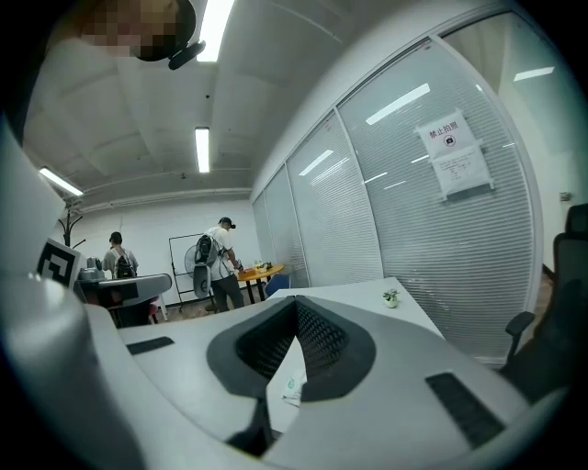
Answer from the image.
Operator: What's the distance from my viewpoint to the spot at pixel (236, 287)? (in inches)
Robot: 73.4 inches
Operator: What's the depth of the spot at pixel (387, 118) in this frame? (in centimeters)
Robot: 76.2 centimeters
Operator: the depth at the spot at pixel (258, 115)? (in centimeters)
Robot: 236.3 centimeters
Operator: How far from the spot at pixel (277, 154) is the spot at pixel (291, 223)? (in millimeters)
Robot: 1293 millimeters
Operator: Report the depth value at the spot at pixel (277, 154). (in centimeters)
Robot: 231.8 centimeters
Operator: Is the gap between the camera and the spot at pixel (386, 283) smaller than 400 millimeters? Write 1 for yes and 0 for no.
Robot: 0
